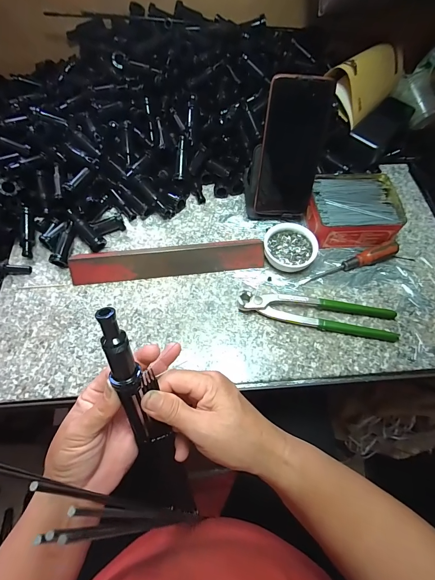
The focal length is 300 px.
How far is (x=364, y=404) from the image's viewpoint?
0.828 meters

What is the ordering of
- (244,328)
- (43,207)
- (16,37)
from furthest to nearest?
(16,37) > (43,207) > (244,328)

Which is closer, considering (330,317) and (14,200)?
(330,317)

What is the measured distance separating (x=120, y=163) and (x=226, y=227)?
7.96 inches

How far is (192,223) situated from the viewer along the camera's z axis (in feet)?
1.529

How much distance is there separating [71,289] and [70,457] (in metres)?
0.232

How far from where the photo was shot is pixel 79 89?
48.9cm

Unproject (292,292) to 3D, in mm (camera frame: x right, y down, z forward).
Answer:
(102, 3, 413)

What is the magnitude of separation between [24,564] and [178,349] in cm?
20.7

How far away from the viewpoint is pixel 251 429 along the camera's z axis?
24.0 cm

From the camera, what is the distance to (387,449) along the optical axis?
814 millimetres

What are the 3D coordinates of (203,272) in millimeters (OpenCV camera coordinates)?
(-19, -25, 422)

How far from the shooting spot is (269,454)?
239mm

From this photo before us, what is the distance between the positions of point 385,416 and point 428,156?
2.108ft

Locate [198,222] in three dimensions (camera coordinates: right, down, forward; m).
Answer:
(-0.030, -0.104, 0.467)

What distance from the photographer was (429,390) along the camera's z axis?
732mm

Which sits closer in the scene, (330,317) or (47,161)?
(330,317)

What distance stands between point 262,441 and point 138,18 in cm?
67.1

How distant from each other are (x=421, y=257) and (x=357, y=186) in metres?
0.141

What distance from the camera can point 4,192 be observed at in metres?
0.425

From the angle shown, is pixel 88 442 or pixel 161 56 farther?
pixel 161 56

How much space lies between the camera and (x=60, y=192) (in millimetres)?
435

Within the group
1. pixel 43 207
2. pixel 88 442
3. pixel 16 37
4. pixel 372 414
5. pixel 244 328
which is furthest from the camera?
pixel 372 414
